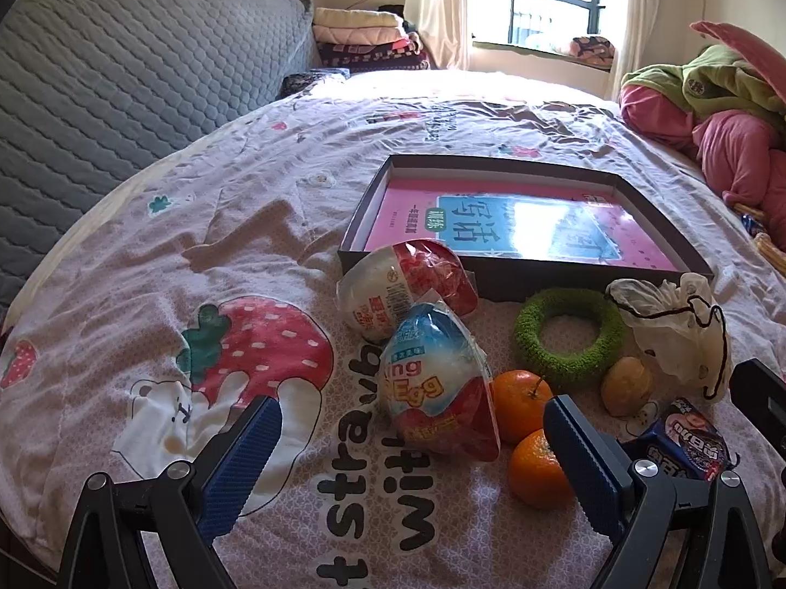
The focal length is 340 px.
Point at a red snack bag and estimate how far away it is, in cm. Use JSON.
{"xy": [380, 290], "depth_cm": 17.2}
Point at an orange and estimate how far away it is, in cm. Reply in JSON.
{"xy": [536, 479], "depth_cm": 12.2}
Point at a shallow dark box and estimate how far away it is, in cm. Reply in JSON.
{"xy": [503, 278], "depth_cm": 21.2}
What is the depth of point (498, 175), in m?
0.378
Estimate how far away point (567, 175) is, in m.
0.368
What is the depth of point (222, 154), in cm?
47.0
